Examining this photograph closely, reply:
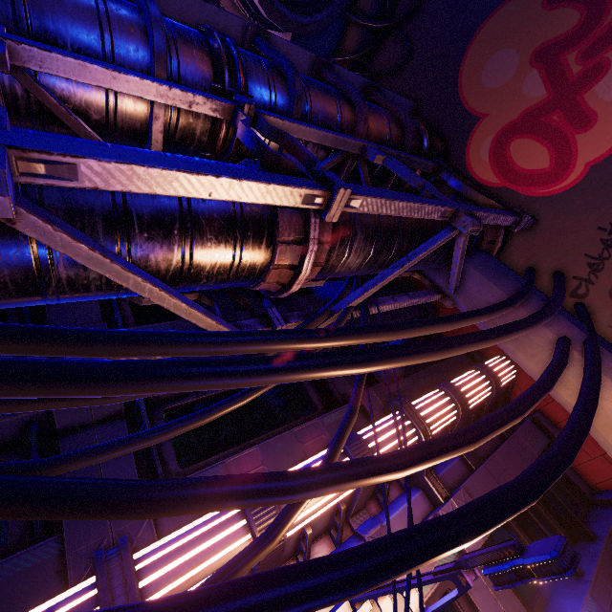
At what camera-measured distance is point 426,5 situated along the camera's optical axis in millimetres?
7734

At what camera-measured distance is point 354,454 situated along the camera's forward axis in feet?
16.3

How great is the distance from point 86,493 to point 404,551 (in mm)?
1625

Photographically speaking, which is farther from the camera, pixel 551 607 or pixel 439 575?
pixel 551 607

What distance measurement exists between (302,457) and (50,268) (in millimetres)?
4593

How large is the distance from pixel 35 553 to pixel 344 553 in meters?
4.01

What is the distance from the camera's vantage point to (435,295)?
6535 mm

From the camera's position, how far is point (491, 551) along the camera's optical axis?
8.25ft

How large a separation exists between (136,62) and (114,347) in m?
3.63

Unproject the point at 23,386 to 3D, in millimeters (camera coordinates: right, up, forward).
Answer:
(-1231, -352, 1333)

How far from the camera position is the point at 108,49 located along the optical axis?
3400 mm

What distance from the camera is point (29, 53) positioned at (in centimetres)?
277

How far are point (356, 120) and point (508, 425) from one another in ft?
18.1

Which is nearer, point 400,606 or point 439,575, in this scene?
point 439,575

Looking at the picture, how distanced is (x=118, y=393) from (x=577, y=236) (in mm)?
7947

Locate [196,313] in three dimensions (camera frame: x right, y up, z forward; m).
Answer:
(-1.00, -0.07, 2.81)

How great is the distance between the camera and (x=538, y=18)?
609 centimetres

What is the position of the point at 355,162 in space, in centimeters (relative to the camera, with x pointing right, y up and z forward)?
(100, 292, 620)

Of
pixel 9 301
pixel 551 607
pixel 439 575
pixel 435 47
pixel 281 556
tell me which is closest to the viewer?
pixel 9 301

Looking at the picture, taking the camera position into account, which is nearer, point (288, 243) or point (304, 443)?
point (288, 243)

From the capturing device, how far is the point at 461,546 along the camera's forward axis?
5.82ft

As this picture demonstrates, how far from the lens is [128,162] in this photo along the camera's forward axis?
73.5 inches

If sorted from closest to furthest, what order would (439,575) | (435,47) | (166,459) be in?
(439,575) < (166,459) < (435,47)
